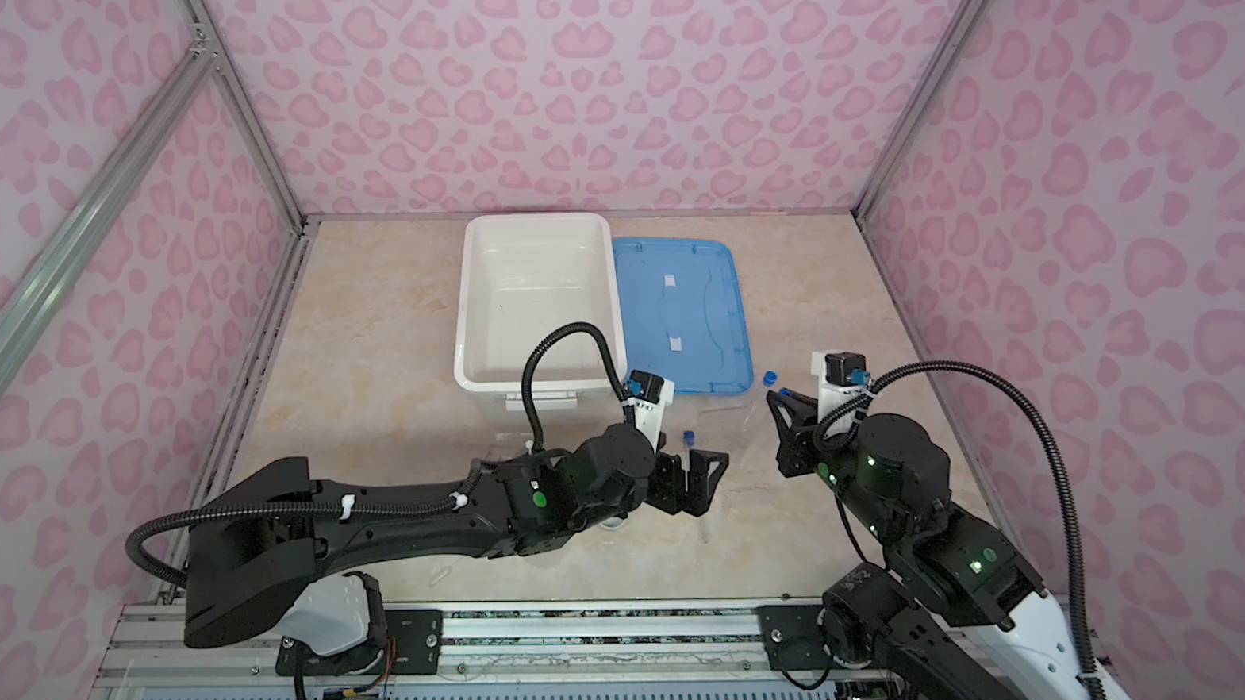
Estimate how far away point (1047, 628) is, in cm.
47.6
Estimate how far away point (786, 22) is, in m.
0.96
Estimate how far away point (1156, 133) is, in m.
0.68
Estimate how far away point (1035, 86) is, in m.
0.84
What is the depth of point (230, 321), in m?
1.05
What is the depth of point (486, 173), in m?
1.19
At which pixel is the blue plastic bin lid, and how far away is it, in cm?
(682, 321), 106.3 cm
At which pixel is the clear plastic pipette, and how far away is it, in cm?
(433, 582), 80.3 cm
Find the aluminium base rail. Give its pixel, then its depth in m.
(661, 655), 0.738 m
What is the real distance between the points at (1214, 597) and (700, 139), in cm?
87.8
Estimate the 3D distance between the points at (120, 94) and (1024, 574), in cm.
112.0
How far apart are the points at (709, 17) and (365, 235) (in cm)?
76.2
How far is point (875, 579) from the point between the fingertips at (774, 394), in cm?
22.4
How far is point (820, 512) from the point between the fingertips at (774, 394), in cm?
25.5
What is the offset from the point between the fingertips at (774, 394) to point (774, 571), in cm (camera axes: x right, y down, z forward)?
2.7, 25.5, 6.9
